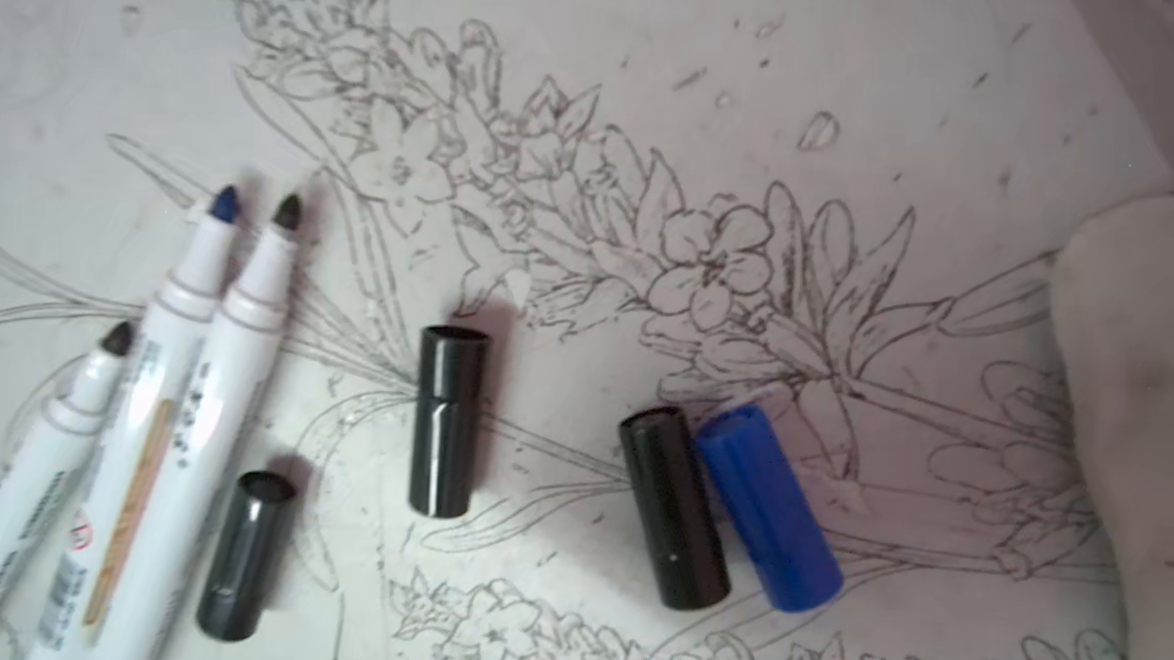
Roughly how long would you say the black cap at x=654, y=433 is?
3.5 cm
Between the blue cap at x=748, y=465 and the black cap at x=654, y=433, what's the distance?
1.7 cm
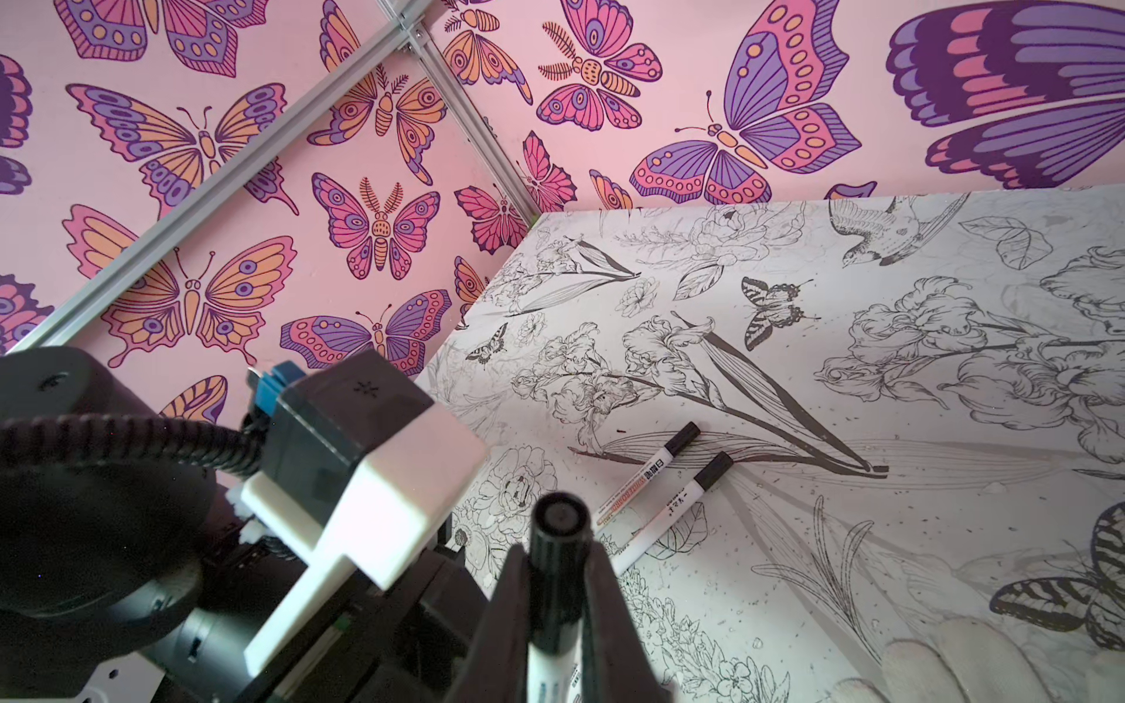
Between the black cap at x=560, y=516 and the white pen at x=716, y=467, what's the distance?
29.5 cm
